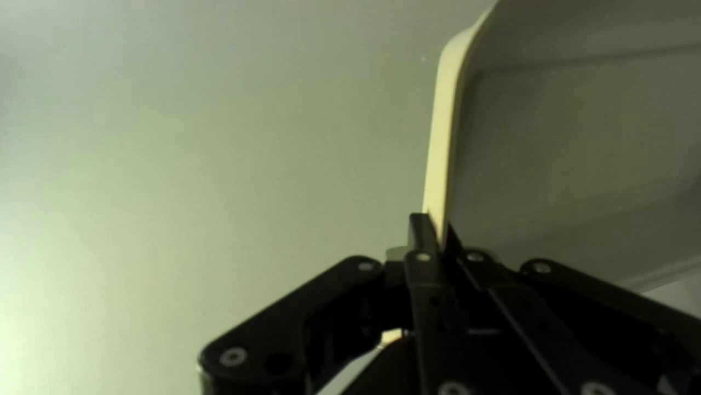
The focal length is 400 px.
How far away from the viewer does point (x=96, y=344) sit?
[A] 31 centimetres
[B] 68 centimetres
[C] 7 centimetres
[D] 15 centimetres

[B] 68 centimetres

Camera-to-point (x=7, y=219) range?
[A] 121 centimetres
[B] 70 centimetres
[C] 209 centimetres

[B] 70 centimetres

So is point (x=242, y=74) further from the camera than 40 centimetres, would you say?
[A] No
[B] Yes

[B] Yes

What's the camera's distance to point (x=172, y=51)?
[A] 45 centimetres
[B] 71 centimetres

[B] 71 centimetres

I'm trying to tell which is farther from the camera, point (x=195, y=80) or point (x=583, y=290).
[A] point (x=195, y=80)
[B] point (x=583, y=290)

[A] point (x=195, y=80)

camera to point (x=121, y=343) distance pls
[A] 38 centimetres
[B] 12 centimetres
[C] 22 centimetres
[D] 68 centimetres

[D] 68 centimetres

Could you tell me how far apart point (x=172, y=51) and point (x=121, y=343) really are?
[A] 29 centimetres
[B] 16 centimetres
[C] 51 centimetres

[C] 51 centimetres

